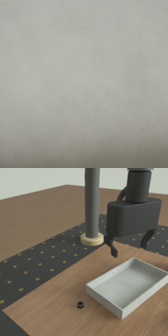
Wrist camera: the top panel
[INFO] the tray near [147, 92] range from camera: 18.2 cm
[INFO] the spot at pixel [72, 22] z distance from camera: 17.9 cm
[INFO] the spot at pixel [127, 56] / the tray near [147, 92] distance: 2.2 cm
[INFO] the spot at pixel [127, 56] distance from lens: 17.8 cm
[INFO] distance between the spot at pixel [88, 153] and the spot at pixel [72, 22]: 7.3 cm
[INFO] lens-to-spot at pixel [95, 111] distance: 19.0 cm
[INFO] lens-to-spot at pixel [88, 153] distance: 19.8 cm
